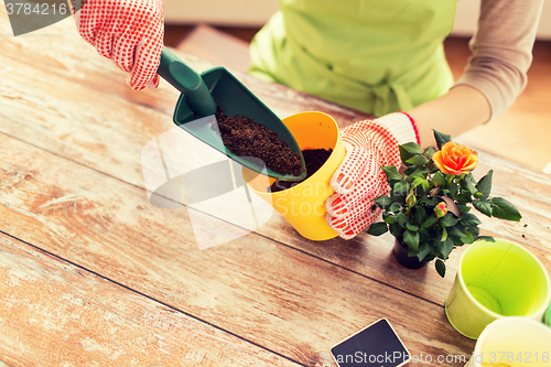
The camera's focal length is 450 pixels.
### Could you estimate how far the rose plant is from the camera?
447 millimeters

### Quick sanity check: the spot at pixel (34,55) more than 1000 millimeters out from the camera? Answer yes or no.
no

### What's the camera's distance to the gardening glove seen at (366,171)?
521 millimeters

